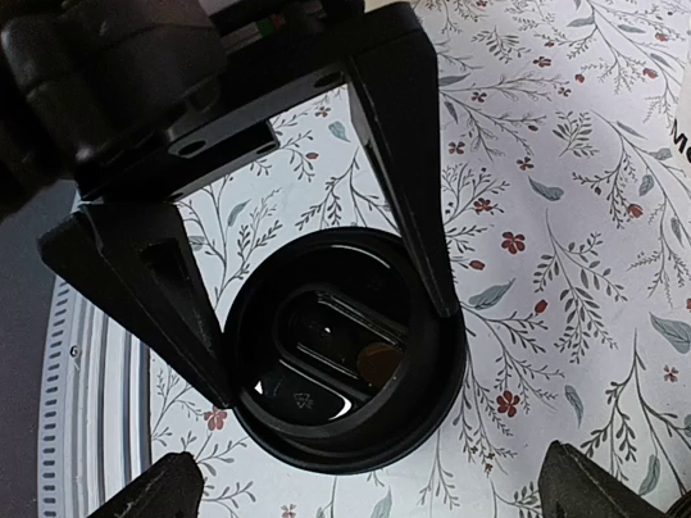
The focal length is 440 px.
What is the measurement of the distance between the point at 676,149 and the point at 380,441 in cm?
29.6

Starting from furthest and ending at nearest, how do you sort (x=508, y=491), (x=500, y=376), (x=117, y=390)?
(x=117, y=390) → (x=500, y=376) → (x=508, y=491)

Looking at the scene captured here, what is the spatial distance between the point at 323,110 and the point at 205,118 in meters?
0.305

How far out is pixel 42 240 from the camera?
0.103 metres

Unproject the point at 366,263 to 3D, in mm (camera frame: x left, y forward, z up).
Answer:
(-7, 147, -2)

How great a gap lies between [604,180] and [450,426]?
0.202m

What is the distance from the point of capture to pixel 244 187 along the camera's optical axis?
0.365 metres

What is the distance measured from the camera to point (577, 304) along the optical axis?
239 mm

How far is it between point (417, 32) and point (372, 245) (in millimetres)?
73

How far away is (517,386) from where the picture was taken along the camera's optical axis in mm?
228

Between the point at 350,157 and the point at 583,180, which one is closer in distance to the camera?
the point at 583,180

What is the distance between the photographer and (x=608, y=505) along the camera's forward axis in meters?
0.061

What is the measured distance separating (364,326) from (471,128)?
246mm

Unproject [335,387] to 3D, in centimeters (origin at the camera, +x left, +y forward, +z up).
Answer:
(0.3, 13.1, -4.0)

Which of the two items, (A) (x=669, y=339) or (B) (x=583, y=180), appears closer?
(A) (x=669, y=339)

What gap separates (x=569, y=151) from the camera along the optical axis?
0.955ft

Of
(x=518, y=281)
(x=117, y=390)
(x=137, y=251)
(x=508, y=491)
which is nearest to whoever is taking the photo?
(x=137, y=251)

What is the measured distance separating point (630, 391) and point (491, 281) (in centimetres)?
11.0

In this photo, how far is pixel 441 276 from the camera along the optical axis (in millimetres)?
121

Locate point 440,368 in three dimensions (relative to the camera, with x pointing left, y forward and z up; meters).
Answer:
(-0.030, 0.134, -0.035)

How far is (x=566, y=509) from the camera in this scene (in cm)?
7.8

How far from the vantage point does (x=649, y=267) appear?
234mm

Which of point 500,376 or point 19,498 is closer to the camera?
point 500,376
